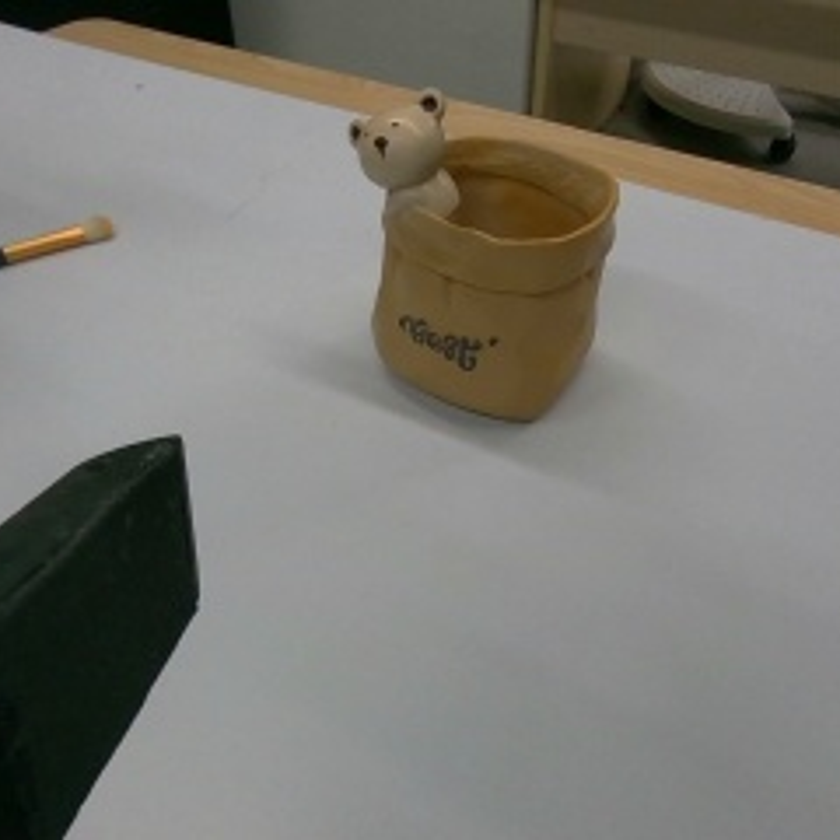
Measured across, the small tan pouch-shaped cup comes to 7.2 cm.
